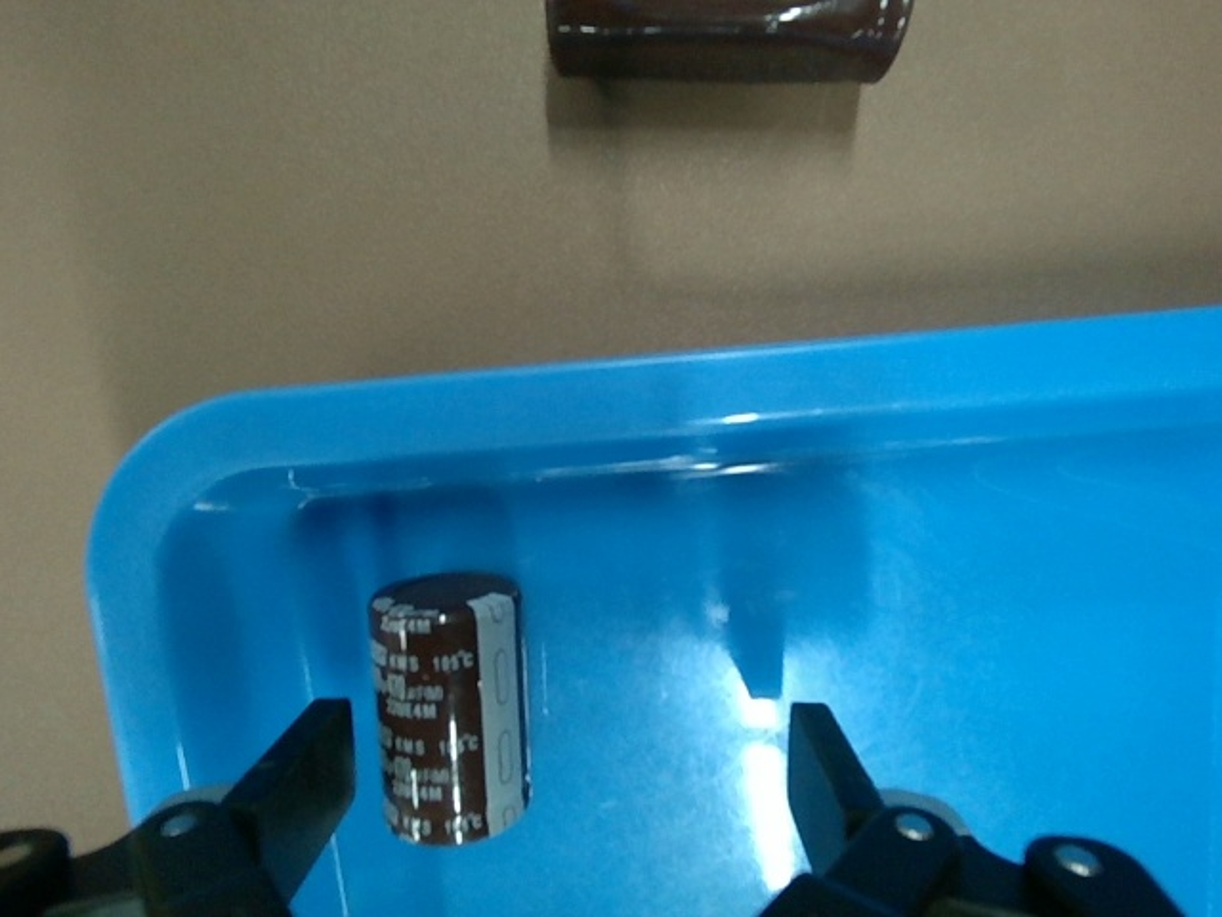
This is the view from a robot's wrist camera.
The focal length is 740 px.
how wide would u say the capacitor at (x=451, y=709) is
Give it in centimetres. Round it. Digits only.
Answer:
3
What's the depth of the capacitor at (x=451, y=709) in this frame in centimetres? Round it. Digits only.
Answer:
13
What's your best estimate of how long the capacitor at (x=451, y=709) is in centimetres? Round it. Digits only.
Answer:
5
